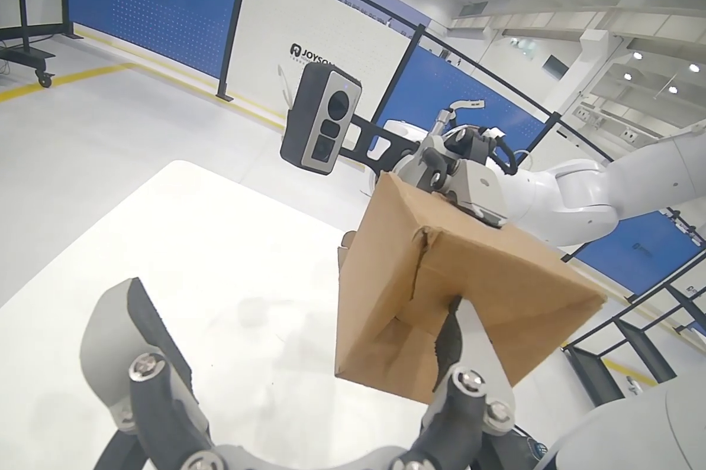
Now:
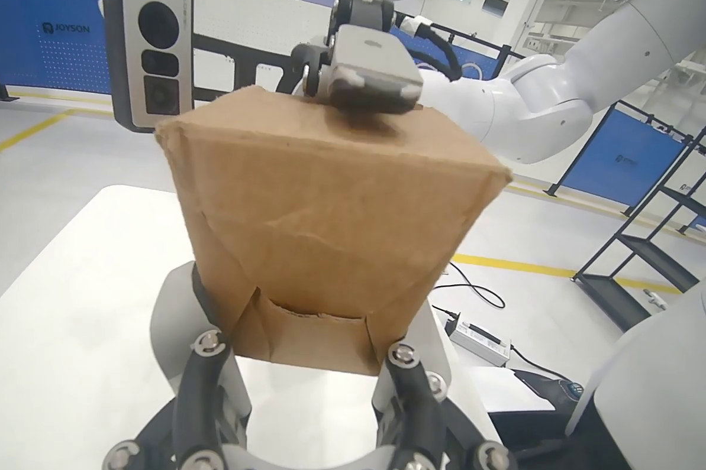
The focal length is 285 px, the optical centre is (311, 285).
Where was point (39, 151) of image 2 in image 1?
[92, 96]
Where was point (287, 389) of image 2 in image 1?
[307, 383]
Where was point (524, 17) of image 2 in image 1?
[580, 86]
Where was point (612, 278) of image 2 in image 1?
[600, 357]
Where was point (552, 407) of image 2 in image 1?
hidden
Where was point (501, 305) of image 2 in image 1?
hidden
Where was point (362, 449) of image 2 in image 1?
[359, 447]
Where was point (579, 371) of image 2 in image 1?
[546, 434]
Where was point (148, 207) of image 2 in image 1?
[211, 191]
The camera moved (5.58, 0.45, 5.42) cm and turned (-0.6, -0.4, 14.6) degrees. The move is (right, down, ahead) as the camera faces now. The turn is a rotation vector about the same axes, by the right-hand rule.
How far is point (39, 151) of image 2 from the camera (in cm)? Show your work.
In image 1: (92, 96)
Lens distortion: too large to triangulate
Depth by eye ≈ 174.2 cm
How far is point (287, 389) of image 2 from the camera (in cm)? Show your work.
In image 1: (307, 383)
Lens distortion: small
Corrected for the turn = (307, 383) rotated by (0.6, 0.4, -14.6) degrees = (333, 377)
Shift in x = 333 − 287 = 46 px
Pixels from centre = 333 − 311 = 22 px
Depth = (focal length × move right − pixels from centre × move ahead) ÷ shift = (285 × 5.58 − 22 × 5.42) ÷ 46 = (1590.3 − 119.24) ÷ 46 = 1471.06 ÷ 46 = 32.0 cm
